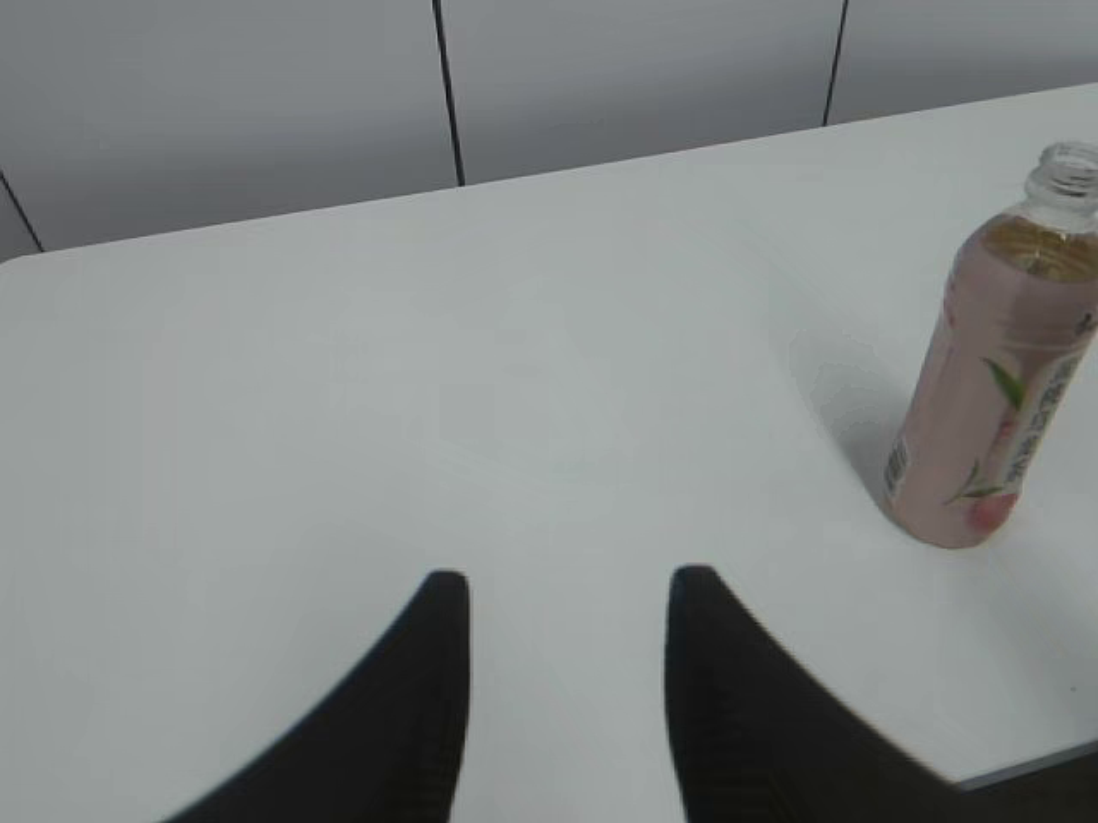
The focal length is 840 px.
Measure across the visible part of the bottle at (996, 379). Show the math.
Physical span: about 19.9 cm
Endpoints: (941, 546), (1075, 143)
Apparent span = sqrt((1075 - 941)^2 + (546 - 143)^2) = 425 px
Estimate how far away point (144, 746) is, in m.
0.376
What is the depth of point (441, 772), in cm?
10.0
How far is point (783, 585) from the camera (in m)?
0.420
